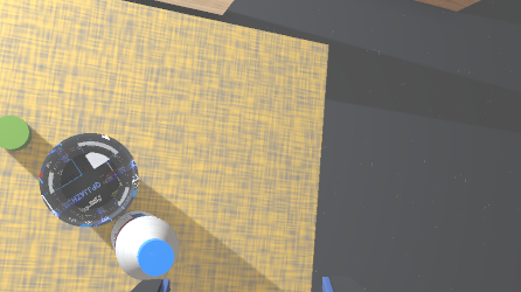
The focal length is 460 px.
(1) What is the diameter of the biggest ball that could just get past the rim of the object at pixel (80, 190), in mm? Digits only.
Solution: 86
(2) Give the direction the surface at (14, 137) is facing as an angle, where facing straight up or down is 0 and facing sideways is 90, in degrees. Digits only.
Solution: 0
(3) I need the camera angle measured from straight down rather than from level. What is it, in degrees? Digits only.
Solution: 21
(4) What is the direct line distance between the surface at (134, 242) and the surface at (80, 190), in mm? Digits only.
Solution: 168
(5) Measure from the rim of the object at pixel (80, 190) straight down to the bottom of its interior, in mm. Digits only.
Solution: 111
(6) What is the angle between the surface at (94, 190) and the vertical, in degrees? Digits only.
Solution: 90
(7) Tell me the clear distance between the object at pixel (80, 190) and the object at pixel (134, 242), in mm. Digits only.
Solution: 11
